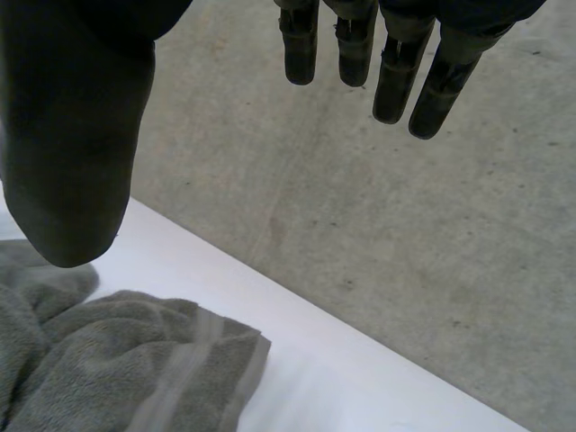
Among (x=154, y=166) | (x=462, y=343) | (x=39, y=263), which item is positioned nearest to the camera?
(x=39, y=263)

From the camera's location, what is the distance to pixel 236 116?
760mm

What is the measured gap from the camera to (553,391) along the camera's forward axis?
1.932ft

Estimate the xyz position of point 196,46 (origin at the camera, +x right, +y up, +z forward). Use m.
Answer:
(-0.195, 0.369, 0.781)

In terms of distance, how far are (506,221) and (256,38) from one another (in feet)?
1.927

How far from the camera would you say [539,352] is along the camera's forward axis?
23.25 inches

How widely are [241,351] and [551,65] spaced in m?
0.633

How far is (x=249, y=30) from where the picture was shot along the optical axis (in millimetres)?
733

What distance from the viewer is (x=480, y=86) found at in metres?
0.593

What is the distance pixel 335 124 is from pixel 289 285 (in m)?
0.340

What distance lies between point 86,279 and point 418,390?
1.785ft

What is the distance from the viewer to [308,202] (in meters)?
0.717

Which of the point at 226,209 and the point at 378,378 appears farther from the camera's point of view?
the point at 226,209

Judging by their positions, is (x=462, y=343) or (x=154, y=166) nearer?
(x=462, y=343)

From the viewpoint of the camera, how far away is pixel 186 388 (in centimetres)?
36.0

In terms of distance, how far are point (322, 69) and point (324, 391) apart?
1.838 feet

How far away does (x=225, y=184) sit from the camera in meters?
0.782

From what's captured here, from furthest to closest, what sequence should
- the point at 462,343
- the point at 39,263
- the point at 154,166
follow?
the point at 154,166 → the point at 462,343 → the point at 39,263

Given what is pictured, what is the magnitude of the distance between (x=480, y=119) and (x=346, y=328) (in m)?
0.446

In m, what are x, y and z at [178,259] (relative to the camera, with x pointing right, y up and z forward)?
(-0.202, -0.089, 0.674)

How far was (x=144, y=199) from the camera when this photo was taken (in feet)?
2.846

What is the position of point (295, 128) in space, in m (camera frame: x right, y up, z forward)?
(0.022, 0.170, 0.714)

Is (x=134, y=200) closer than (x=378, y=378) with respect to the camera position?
No
